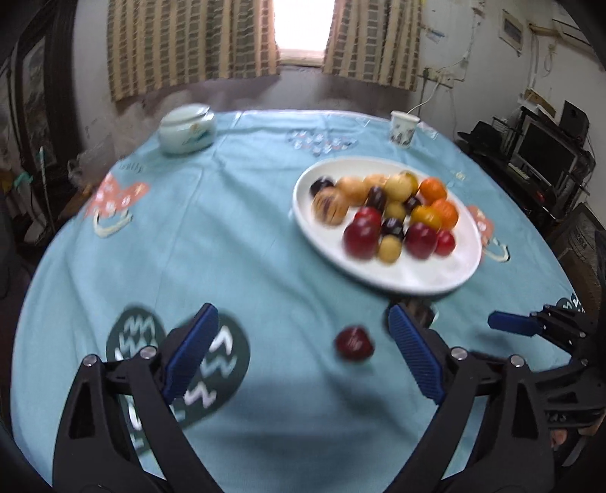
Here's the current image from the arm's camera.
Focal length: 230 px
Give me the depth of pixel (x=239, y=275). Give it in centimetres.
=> approximately 22.7 cm
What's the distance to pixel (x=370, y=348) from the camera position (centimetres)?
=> approximately 16.3 cm
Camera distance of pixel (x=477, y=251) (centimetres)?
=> approximately 22.8 cm
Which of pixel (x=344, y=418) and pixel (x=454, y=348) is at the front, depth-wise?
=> pixel (x=454, y=348)
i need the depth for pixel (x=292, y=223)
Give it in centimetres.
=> approximately 28.1 cm
